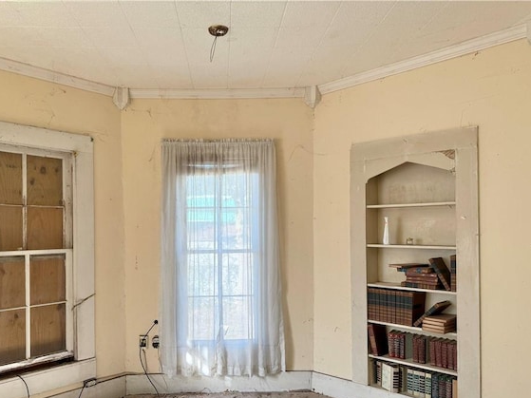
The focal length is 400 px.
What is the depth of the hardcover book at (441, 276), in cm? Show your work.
Edge pixels: (431, 257), (450, 290)
Physical size ≈ 28.8 cm
Apparent size = √((450 - 431)² + (290 - 257)²) = 38 px
Distance = focal length × physical size / apparent size = 400 × 28.8 / 38 = 303.2 cm
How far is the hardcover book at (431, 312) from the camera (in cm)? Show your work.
Edge pixels: (415, 326), (448, 300)
Physical size ≈ 32.4 cm
Apparent size = √((448 - 415)² + (326 - 300)²) = 42 px
Distance = focal length × physical size / apparent size = 400 × 32.4 / 42 = 308.6 cm
